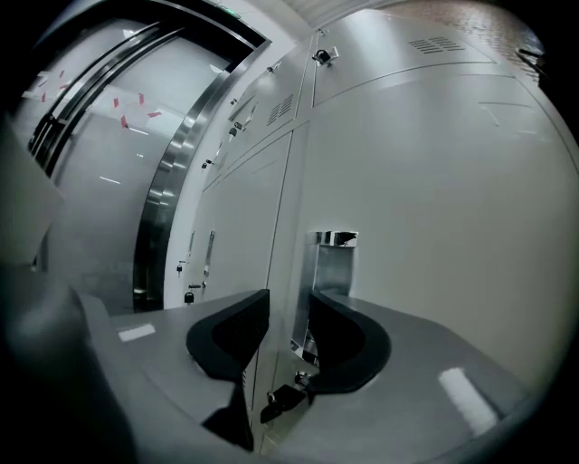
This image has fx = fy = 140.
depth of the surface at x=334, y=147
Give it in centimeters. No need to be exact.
13 centimeters.

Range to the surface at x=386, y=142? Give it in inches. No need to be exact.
4 inches.

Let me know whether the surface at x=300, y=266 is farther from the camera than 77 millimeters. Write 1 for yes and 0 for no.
1

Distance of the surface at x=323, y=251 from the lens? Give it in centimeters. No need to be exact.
11 centimeters.

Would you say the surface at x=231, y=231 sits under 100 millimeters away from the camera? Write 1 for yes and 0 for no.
0

